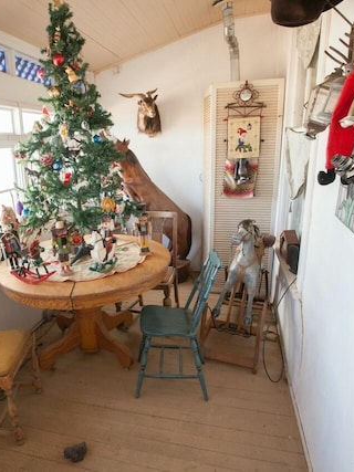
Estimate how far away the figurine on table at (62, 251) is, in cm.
224.8
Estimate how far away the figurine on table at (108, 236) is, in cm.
262.3
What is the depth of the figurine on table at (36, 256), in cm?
229.7
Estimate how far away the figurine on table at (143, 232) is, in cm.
259.4
